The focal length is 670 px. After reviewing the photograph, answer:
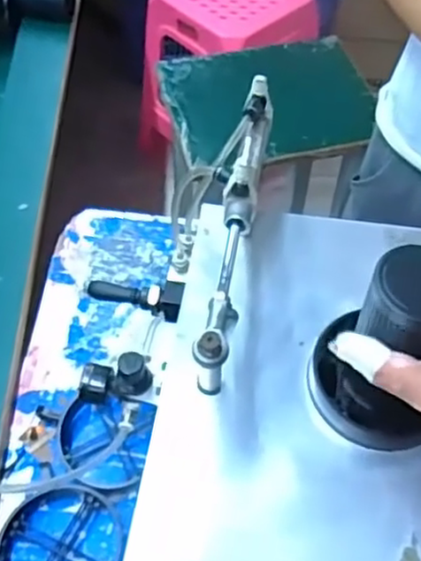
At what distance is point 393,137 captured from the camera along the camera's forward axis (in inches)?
29.62

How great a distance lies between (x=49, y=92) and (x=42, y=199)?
0.626 ft

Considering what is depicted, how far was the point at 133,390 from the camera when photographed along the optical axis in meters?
0.501

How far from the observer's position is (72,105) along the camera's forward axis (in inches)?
72.05

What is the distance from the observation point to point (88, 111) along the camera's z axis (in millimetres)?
1847

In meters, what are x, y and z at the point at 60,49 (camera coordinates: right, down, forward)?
(-0.210, -0.324, 0.946)

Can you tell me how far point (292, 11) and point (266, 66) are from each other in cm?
57.3

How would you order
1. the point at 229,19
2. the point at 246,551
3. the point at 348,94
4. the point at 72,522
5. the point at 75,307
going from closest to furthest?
the point at 246,551 < the point at 72,522 < the point at 75,307 < the point at 348,94 < the point at 229,19

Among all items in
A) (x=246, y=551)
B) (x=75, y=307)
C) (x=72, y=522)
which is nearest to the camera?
(x=246, y=551)

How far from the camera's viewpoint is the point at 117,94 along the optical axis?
75.75 inches

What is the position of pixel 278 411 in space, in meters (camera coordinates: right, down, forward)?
(0.047, 0.090, 0.461)

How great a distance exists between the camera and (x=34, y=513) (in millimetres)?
571

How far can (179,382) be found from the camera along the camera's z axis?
1.581 ft

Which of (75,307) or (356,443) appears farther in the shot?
(75,307)

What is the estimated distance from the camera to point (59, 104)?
2.866 feet

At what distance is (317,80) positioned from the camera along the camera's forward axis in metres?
1.005

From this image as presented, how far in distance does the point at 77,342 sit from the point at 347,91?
58.7cm

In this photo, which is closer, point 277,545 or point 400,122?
point 277,545

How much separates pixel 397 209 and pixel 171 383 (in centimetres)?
43.5

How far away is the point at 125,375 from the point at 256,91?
0.246 m

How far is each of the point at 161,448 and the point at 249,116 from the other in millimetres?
266

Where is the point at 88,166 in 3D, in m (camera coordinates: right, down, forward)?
(-0.314, -0.296, 1.749)

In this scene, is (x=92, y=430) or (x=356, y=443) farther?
(x=92, y=430)
